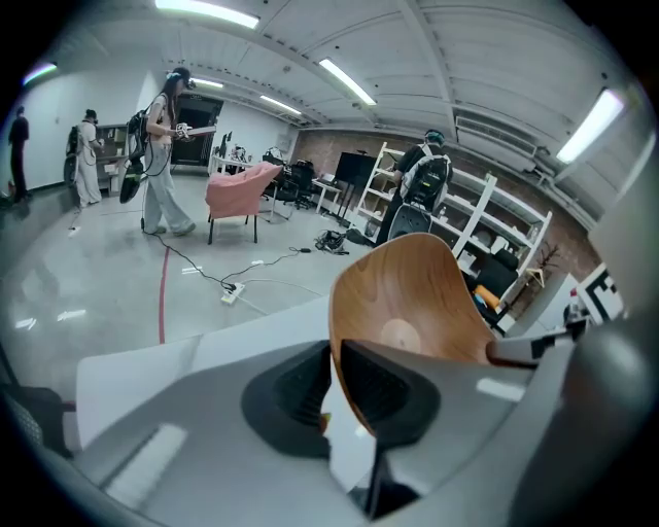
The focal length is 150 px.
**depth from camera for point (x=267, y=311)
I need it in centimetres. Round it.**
95 centimetres.

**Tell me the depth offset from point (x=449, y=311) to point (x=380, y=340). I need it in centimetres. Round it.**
-3 centimetres.

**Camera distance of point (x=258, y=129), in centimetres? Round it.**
383 centimetres.

